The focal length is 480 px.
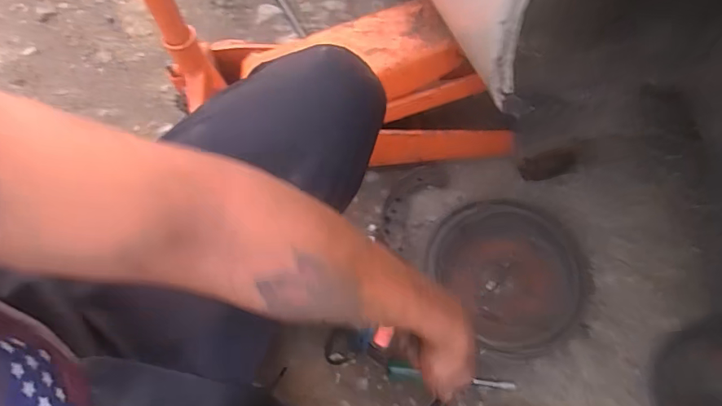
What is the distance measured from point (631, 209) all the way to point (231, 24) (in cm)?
83.9

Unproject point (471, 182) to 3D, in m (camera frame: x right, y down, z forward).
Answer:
(0.188, -0.035, 0.821)

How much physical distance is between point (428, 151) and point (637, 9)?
36.3 centimetres

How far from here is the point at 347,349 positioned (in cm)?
69.2

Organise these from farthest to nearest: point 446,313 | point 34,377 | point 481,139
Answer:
point 481,139 > point 446,313 > point 34,377

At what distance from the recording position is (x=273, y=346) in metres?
0.70

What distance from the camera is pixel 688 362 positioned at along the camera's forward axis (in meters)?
0.39

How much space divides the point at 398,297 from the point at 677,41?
15.16 inches

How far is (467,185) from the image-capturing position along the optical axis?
822 millimetres

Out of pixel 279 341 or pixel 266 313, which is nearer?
pixel 266 313

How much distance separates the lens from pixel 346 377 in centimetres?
68.9

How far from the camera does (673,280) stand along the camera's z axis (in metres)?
0.73

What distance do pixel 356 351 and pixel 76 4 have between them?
932 millimetres

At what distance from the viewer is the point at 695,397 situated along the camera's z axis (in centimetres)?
38.5

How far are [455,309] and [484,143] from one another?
16.66 inches

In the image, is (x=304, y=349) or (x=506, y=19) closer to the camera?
(x=506, y=19)

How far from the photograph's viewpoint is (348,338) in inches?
27.26

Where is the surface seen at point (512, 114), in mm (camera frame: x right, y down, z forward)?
(149, -87, 474)

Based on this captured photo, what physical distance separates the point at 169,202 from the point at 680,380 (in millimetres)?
417

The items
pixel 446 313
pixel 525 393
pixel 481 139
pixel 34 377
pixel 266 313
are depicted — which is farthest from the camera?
pixel 481 139

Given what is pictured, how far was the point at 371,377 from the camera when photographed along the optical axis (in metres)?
0.70

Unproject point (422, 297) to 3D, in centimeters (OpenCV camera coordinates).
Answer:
(4.6, 7.1, 36.3)

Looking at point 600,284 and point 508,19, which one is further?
point 600,284
